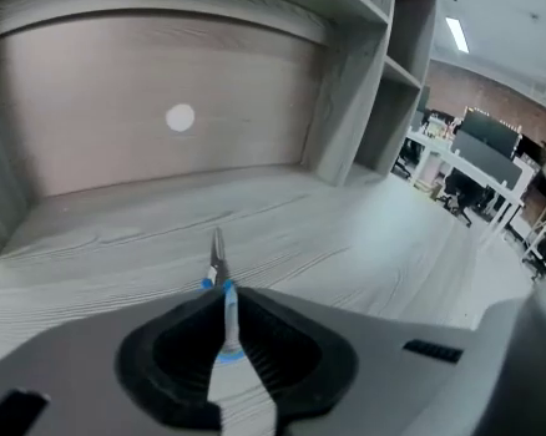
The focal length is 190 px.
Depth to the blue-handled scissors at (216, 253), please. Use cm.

Somewhere near 20.3 centimeters.

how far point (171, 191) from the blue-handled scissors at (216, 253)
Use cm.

The distance is about 14.4 centimeters.

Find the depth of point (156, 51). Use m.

About 0.159 meters from the camera.

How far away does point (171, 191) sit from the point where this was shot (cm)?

Looks like 26.6 centimeters.

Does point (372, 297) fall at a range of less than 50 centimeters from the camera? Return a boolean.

true

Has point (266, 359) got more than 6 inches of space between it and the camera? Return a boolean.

false

